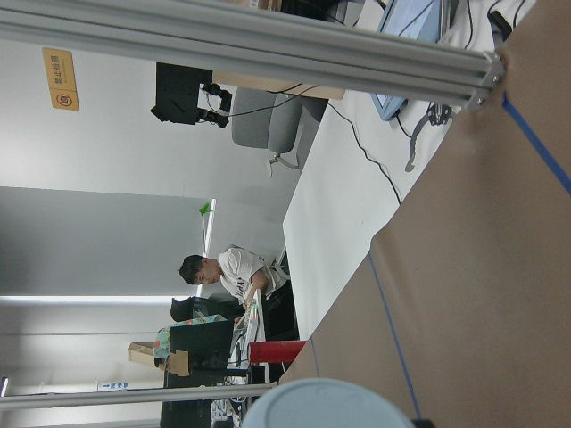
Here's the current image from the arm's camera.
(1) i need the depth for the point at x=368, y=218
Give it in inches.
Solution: It's 41.5 inches away.
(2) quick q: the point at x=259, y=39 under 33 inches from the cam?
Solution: yes
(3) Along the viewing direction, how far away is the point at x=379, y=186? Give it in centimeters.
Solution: Depth: 101.3 centimeters.
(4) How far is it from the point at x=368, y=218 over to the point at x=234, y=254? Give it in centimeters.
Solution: Around 173.9 centimeters, point to point.
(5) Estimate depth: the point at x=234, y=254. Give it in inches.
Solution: That's 105.6 inches.
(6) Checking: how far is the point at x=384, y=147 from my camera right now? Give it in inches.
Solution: Somewhere near 39.5 inches.
